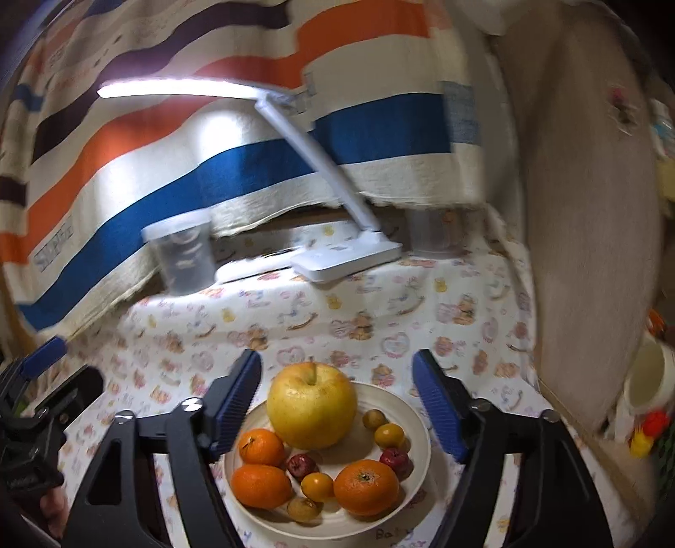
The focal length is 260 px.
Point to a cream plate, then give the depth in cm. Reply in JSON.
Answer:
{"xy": [416, 426], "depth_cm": 21.7}

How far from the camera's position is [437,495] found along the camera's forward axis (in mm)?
154

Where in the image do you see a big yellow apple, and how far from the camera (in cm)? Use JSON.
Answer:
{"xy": [311, 405], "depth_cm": 20.2}

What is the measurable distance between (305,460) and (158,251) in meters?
0.307

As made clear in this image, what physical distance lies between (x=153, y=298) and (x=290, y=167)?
0.282m

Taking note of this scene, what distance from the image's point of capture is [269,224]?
400 mm

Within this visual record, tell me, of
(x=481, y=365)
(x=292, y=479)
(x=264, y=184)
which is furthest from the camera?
(x=264, y=184)

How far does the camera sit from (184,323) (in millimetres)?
302

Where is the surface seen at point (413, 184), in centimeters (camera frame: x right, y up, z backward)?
(7.5, 9.9, -23.5)

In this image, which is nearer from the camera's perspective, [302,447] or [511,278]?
[302,447]

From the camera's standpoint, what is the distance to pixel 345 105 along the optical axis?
22.7 centimetres

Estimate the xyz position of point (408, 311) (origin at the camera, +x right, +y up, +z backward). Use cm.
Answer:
(8.6, -3.3, -30.6)

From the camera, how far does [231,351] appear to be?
1.031ft

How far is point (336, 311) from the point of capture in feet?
0.996

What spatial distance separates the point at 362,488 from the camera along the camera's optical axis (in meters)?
0.142

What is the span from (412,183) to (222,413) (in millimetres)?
244

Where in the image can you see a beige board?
[591,211]

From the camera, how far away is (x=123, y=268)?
0.275 meters

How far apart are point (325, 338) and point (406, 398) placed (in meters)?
0.129

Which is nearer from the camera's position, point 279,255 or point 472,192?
point 472,192
